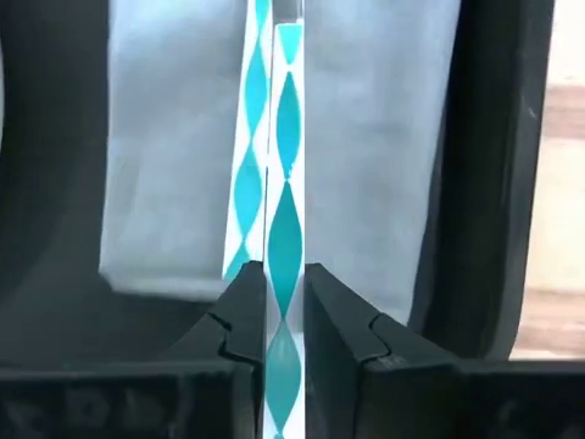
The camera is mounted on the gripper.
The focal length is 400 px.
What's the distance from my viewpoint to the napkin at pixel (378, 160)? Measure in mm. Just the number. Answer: 146
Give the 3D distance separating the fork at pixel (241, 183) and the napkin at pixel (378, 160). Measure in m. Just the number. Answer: 0.050
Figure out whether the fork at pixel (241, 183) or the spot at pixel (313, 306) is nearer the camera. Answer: spot at pixel (313, 306)
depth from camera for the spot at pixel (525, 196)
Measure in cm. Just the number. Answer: 14.2
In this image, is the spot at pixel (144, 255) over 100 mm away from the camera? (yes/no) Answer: Yes
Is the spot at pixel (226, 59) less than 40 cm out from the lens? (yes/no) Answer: Yes
